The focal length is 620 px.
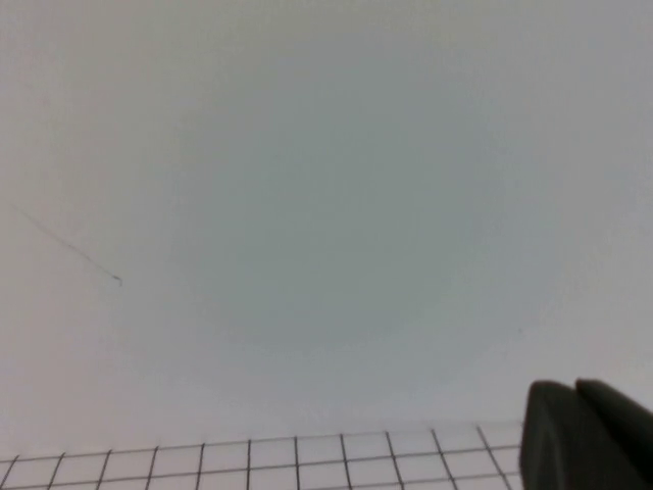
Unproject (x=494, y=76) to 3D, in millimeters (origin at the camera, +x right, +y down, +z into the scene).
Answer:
(147, -159, 542)

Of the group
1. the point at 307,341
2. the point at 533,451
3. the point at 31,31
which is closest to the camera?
the point at 533,451

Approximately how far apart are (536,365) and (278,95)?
40.2 centimetres

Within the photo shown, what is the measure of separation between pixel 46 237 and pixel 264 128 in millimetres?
216

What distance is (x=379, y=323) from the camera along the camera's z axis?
2.092ft

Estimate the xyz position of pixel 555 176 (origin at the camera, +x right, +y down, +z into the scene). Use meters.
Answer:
(0.218, -0.078, 0.588)

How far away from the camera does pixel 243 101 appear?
1.718ft

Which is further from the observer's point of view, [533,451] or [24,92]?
[24,92]

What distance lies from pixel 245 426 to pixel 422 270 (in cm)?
25.5

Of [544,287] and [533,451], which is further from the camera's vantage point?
[544,287]

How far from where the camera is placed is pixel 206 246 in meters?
0.57

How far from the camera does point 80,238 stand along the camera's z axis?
55.5cm

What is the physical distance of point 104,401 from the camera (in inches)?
25.13

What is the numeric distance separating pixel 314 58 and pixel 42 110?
0.23 meters

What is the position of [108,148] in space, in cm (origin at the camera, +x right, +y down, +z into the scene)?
(-18.2, -9.2, 52.4)

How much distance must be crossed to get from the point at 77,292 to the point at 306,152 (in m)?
0.25

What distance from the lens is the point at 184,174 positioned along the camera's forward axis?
21.31 inches

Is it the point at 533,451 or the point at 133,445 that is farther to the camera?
the point at 133,445

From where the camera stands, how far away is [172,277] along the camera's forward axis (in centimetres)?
58.5

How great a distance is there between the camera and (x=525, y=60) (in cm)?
54.1

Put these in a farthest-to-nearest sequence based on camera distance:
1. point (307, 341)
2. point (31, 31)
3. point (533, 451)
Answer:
1. point (307, 341)
2. point (31, 31)
3. point (533, 451)

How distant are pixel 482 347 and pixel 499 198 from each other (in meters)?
0.17

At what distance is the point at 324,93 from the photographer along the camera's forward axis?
528 millimetres
